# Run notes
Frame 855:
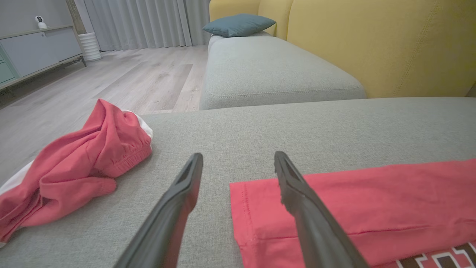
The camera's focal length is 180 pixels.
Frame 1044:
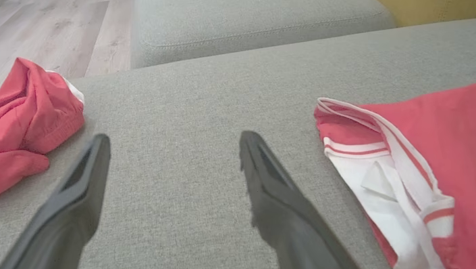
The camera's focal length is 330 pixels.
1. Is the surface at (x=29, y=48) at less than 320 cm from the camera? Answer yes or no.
Yes.
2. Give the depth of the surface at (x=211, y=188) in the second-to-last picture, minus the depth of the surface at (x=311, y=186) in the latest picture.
-6.2 cm.
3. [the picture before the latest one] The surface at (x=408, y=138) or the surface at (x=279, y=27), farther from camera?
The surface at (x=279, y=27).
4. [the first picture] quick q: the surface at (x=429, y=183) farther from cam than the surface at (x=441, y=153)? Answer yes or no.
No.
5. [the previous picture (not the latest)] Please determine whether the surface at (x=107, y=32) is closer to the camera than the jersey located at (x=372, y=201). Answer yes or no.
No.
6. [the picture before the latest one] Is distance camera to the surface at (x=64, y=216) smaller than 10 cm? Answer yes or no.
No.
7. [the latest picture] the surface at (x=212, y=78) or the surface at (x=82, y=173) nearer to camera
The surface at (x=82, y=173).
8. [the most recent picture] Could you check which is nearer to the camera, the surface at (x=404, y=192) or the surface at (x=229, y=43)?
The surface at (x=404, y=192).
